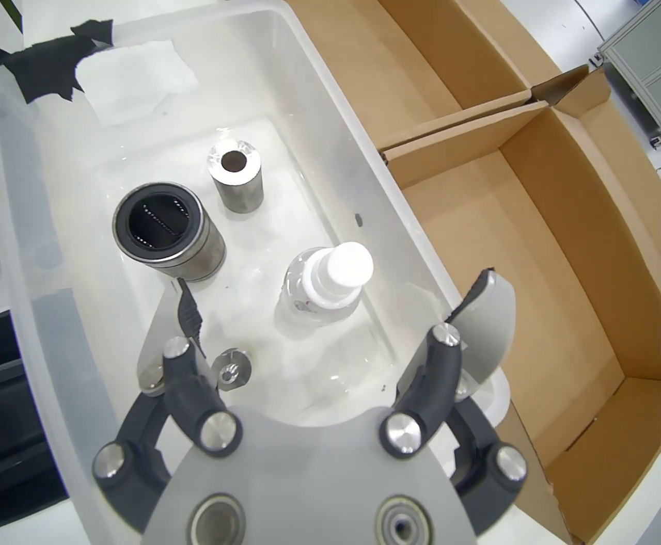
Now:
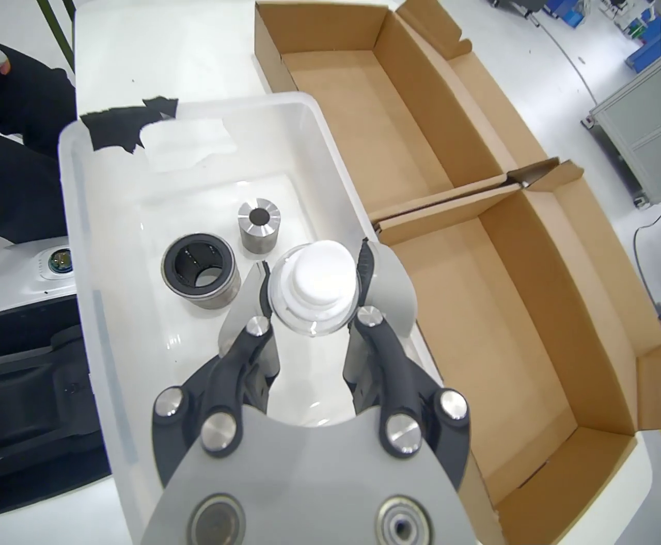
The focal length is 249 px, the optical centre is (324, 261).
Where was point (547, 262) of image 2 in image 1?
[585, 192]
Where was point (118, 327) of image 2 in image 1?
[91, 312]
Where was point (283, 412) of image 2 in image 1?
[291, 390]
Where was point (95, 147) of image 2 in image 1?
[27, 99]
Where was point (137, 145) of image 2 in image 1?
[75, 89]
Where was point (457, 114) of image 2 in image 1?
[464, 26]
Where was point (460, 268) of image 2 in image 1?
[483, 209]
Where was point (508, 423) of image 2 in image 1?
[550, 381]
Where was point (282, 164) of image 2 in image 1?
[260, 105]
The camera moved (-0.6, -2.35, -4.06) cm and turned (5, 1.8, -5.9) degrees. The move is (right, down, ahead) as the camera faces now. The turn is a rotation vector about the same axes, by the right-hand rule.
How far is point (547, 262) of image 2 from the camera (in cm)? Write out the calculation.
In image 1: (585, 192)
Lens distortion: too large to triangulate
Depth by eye ≈ 28.2 cm
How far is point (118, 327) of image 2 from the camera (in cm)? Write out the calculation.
In image 1: (91, 312)
Lens distortion: too large to triangulate
Depth by eye ≈ 21.5 cm
